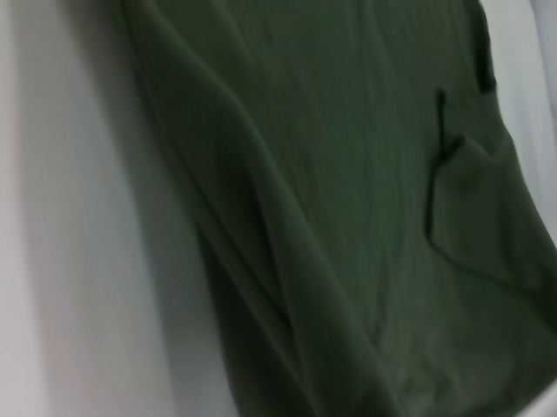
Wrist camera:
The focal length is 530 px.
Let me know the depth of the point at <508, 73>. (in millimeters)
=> Around 678 mm.
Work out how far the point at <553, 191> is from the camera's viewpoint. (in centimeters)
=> That's 79.0 cm.
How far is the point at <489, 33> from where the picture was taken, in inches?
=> Close to 24.7 in.
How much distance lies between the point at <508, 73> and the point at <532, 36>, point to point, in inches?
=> Straight line: 7.8 in.
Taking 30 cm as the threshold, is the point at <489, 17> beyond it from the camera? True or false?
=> True.
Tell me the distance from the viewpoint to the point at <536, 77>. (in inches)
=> Depth: 31.6 in.
